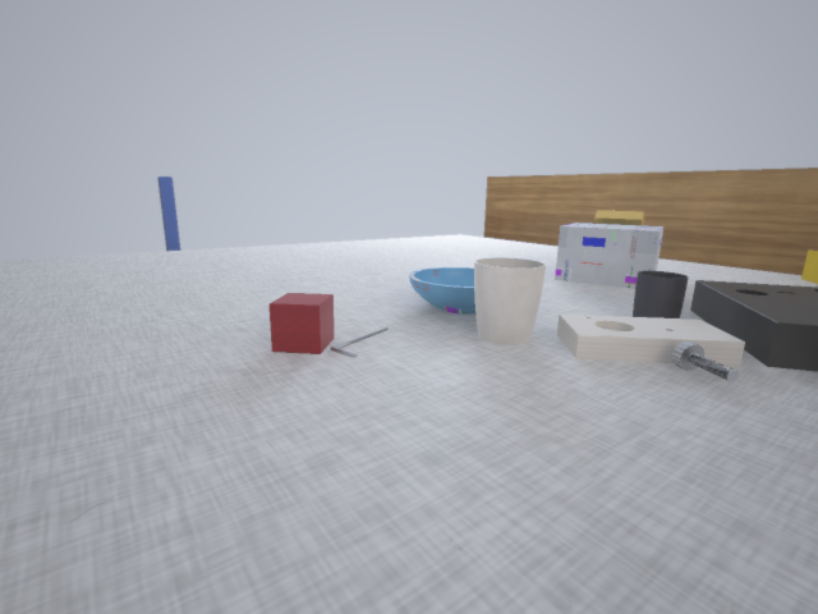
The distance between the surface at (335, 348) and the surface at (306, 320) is 30 millimetres.
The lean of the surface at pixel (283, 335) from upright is 0°.
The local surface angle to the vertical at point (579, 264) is 0°.
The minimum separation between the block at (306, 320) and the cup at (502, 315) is 113 millimetres.
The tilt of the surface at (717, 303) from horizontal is 90°.
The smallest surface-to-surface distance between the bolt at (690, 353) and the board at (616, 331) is 4 millimetres.
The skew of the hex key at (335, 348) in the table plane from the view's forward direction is 35°.
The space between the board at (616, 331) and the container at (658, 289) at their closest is 36 millimetres.
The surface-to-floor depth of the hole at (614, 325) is 6 millimetres.
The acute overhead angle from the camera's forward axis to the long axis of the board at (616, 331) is 85°.
